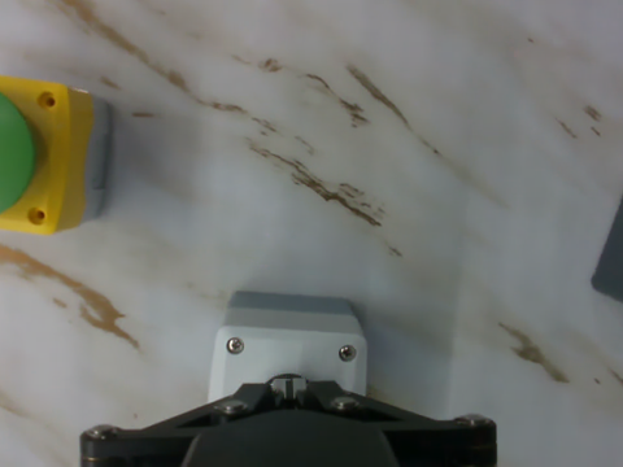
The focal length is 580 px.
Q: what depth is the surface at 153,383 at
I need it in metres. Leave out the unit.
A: 0.347
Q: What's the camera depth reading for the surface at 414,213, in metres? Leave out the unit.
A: 0.342
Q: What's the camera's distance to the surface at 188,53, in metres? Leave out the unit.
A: 0.325
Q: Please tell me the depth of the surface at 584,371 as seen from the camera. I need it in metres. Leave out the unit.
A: 0.360
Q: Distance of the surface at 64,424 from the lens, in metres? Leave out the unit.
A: 0.347
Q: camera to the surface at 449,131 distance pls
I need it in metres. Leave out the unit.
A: 0.338
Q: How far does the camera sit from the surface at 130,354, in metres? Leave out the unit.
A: 0.344
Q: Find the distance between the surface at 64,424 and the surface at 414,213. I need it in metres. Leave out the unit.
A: 0.241
